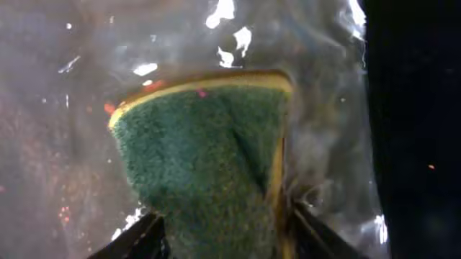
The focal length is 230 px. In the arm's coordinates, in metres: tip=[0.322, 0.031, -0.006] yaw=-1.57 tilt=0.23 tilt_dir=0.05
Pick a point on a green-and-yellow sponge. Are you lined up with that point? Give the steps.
Green-and-yellow sponge: at (208, 158)
Going straight down, the gripper lands at: (227, 214)
Offset right in the image ≈ -0.007 m
Offset up in the image ≈ 0.028 m
Image right, in the arm's axes = (cos(yaw), sin(yaw)) = (cos(-1.57), sin(-1.57)) = (0.001, -1.000)
Image up, in the arm's axes = (-sin(yaw), cos(yaw)) = (1.000, 0.001)
Move = offset right × image right + offset up × image up = -0.007 × (0.001, -1.000) + 0.028 × (1.000, 0.001) = (0.028, 0.007) m
Goal = tip + move = (0.322, 0.031) + (0.028, 0.007) = (0.350, 0.038) m
Distance to move = √(0.028² + 0.007²) = 0.029 m
Lined up (within 0.02 m)? 0.029 ≥ 0.02, so no
